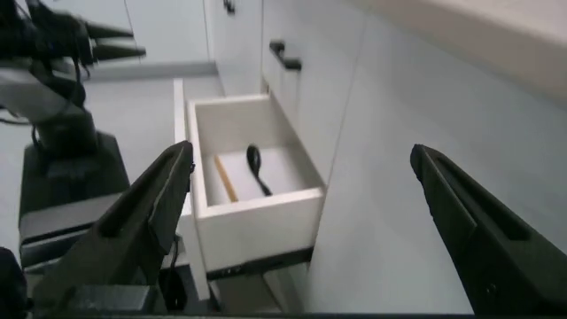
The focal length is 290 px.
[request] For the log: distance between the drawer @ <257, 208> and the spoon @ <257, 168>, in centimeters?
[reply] Looks like 26.1 centimeters.
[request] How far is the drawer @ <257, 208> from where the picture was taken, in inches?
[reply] Roughly 16.1 inches.
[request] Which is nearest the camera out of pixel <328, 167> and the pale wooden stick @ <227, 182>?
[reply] Pixel <328, 167> is closer.
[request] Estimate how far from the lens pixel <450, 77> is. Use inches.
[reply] It's about 7.1 inches away.
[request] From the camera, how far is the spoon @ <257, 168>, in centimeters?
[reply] It's roughly 66.3 centimeters from the lens.
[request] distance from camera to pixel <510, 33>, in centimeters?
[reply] 13.7 centimeters, roughly.
